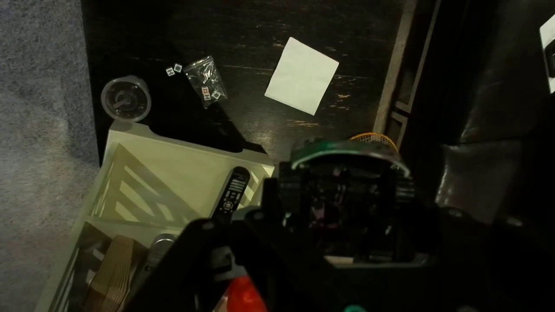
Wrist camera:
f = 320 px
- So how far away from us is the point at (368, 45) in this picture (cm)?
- 91 cm
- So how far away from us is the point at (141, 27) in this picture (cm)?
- 74 cm
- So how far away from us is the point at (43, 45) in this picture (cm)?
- 104 cm
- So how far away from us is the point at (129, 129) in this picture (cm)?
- 77 cm
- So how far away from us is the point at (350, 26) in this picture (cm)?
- 87 cm
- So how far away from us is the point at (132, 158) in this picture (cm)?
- 78 cm
